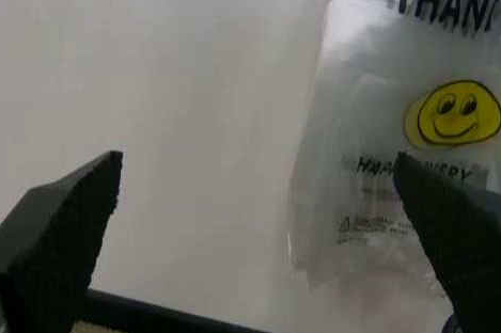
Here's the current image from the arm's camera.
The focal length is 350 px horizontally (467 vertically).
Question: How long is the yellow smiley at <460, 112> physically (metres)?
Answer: 0.111 metres

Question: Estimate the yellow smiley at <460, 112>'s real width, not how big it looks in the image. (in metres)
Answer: 0.065 metres

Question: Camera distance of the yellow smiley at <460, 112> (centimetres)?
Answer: 38.5 centimetres

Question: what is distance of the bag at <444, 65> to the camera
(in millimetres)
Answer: 358 millimetres

